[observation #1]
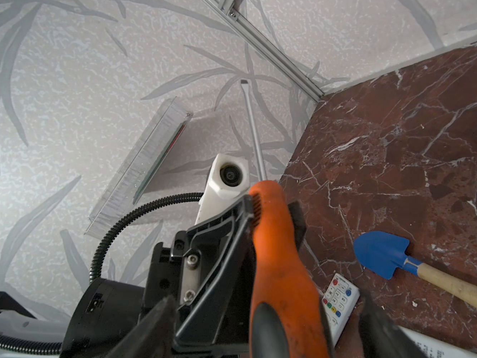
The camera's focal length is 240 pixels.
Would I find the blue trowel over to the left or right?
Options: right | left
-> right
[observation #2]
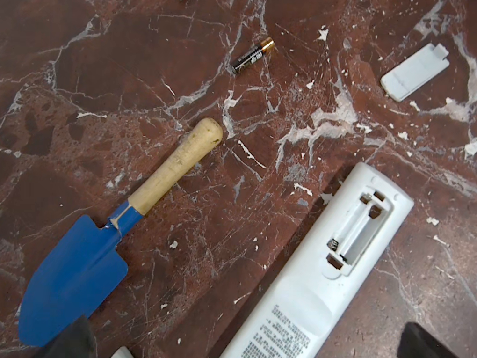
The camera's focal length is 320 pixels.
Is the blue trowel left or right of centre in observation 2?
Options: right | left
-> left
